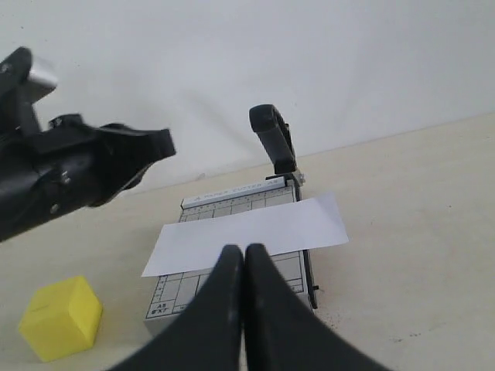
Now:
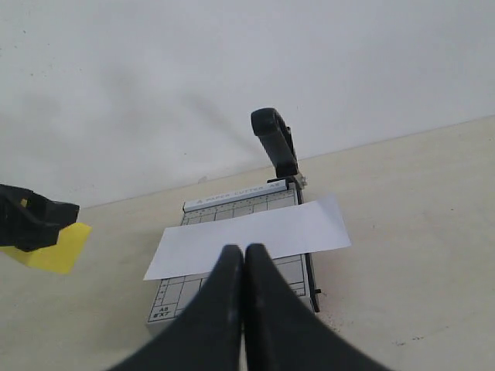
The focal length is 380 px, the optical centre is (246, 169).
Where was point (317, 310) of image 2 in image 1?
[315, 306]
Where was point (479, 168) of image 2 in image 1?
[477, 166]
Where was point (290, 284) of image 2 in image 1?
[288, 281]
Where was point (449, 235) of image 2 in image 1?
[447, 232]
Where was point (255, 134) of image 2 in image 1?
[253, 130]
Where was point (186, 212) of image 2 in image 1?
[184, 209]
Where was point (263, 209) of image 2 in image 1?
[261, 206]
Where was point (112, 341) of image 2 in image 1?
[110, 337]
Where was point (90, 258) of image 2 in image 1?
[88, 255]
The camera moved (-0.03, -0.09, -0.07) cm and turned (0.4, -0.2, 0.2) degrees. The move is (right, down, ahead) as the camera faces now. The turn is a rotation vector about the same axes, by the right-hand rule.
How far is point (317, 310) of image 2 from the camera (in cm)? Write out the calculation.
In image 1: (315, 306)
Lens distortion: small
Corrected for the turn = (315, 306) rotated by (-0.4, 0.2, -0.2) degrees = (317, 309)
Parallax in y = 309 - 310 = -1 px, too small to triangulate
Estimated depth ≈ 38.7 cm
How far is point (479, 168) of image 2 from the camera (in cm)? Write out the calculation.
In image 1: (477, 166)
Lens distortion: small
Corrected for the turn = (477, 166) rotated by (-0.4, 0.2, -0.2) degrees = (479, 168)
Parallax in x = 479 - 479 = 0 px, too small to triangulate
Estimated depth ≈ 51.6 cm
